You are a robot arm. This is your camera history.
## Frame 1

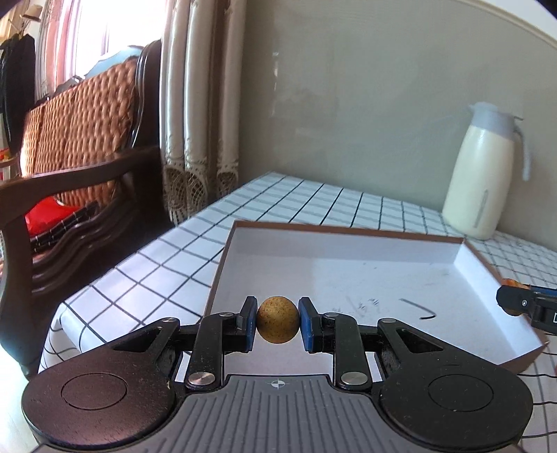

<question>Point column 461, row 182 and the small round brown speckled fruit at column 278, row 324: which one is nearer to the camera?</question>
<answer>the small round brown speckled fruit at column 278, row 324</answer>
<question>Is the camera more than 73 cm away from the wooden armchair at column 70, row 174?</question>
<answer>no</answer>
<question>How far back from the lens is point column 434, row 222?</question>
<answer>46.7 cm</answer>
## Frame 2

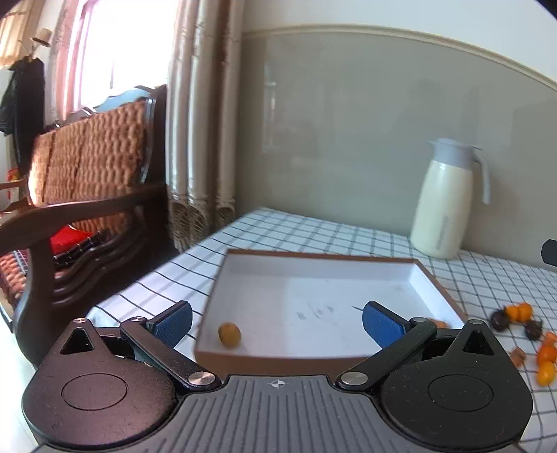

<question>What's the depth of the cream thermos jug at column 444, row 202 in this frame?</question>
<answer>47.9 cm</answer>
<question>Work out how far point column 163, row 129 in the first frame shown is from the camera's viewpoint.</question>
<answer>56.7 cm</answer>
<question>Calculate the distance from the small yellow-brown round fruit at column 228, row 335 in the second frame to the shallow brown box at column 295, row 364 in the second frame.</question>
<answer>8.5 cm</answer>
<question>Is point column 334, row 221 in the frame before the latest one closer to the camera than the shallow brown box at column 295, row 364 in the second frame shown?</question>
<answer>no</answer>
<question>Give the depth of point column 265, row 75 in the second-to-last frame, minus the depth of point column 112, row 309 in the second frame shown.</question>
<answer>25.4 cm</answer>
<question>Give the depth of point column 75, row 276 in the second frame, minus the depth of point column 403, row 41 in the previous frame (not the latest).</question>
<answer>14.2 cm</answer>
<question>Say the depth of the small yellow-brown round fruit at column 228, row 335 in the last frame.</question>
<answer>27.0 cm</answer>
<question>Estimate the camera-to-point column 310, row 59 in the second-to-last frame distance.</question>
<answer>50.2 cm</answer>
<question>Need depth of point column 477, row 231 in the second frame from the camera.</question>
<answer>55.8 cm</answer>
